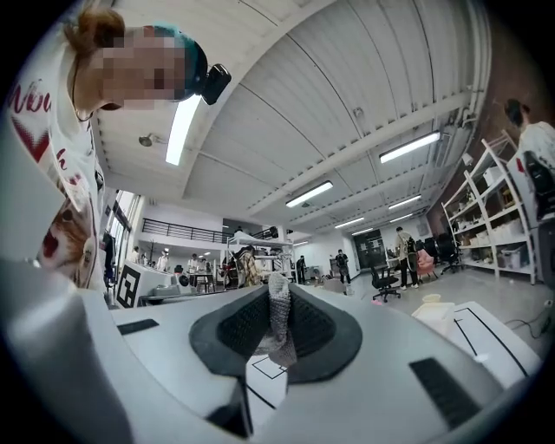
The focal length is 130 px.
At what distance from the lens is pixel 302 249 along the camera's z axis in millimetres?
5414

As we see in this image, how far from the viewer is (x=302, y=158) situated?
7.550 feet

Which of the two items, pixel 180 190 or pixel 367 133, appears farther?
pixel 180 190

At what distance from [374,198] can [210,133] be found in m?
4.99

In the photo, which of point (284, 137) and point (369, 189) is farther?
point (369, 189)

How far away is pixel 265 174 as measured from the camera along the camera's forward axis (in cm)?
266.3

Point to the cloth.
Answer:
[277, 299]

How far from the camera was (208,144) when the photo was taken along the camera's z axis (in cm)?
177.6

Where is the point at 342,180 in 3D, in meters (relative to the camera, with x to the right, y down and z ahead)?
(1.567, -1.017, 3.040)

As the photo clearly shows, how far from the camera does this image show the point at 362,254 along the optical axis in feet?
17.14

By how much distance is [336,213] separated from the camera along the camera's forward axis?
16.696 ft

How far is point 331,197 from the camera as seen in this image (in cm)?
379.4

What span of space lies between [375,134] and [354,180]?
1.49m

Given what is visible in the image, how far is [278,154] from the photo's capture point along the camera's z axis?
2184 mm

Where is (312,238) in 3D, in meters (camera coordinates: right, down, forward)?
(1.384, 0.750, 5.399)

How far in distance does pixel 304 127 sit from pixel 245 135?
0.90 metres

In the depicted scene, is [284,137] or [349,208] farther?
[349,208]

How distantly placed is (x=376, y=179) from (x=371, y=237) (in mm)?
3179
